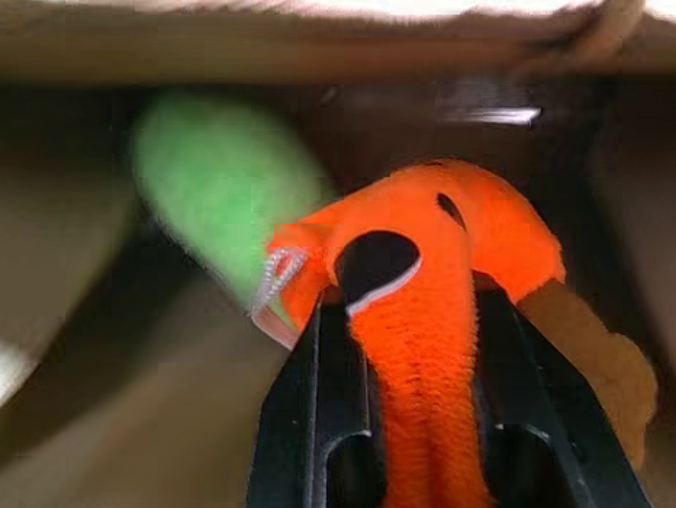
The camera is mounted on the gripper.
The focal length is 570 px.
Check whether the distance from the camera to point 261,415 exceeds 9 centimeters. Yes or no?
Answer: no
Would you say the orange plush toy at 424,276 lies more than 3.1 centimeters from where the camera is? Yes or no?
Answer: yes
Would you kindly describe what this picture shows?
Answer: A black gripper is holding a bright orange plush item with black patches, with a blurry green object and a brown fuzzy object nearby.
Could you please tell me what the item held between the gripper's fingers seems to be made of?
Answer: It seems to be made of a soft, fuzzy fabric.
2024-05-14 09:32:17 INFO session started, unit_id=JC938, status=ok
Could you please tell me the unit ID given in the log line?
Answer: JC938
